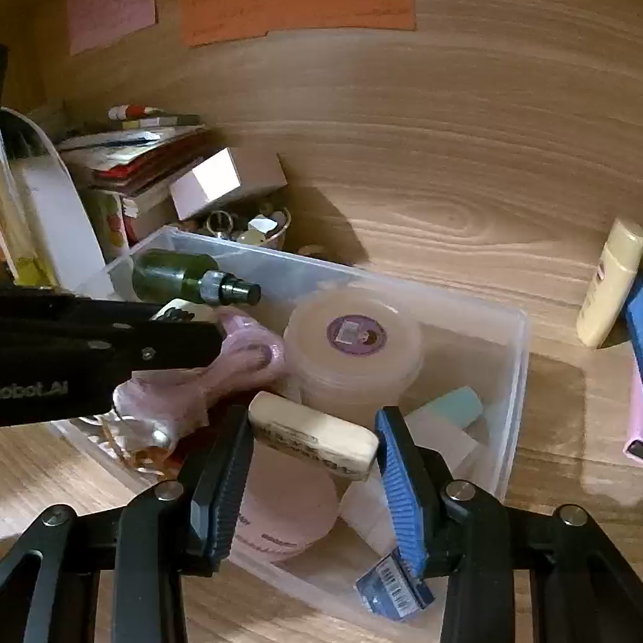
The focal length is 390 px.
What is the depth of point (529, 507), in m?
0.166
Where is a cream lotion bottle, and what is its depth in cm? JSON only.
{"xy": [610, 282], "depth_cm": 20.9}
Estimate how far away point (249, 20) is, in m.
0.242
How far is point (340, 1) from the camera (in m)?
0.211
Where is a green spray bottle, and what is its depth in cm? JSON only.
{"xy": [173, 276], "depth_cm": 23.8}
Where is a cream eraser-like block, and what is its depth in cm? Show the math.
Pixel: (314, 435)
Edges: (248, 407), (375, 462)
Size in the image = √((375 − 248)² + (462 − 407)²) = 138 px
True size ≈ 3.9 cm
Distance = focal length × true size / size in the image = 390 × 3.9 / 138 = 11.0 cm
